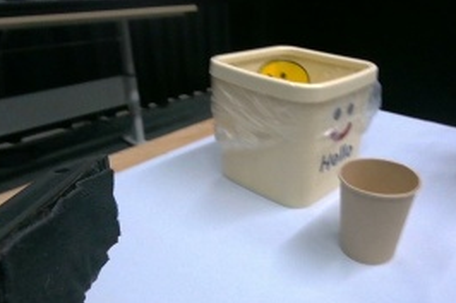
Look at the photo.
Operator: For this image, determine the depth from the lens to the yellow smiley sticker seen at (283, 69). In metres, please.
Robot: 0.537 m.
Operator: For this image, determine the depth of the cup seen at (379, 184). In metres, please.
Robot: 0.373 m.
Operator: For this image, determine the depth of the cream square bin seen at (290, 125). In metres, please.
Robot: 0.384 m.
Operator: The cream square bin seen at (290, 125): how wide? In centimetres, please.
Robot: 18.7 cm.
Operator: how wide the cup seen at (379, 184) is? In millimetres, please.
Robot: 56 mm.
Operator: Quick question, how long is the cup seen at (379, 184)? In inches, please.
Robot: 3.9 in.
